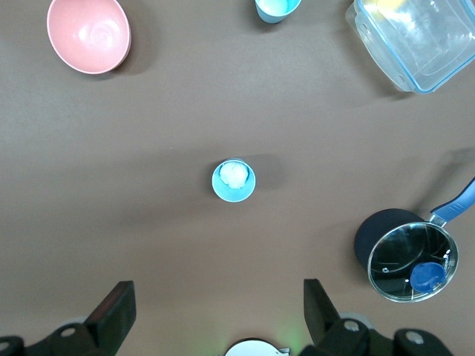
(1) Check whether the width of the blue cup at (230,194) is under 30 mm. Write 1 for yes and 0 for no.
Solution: 0
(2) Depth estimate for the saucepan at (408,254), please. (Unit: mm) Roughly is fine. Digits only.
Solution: 571
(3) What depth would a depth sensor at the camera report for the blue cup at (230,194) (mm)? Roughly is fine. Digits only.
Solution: 556
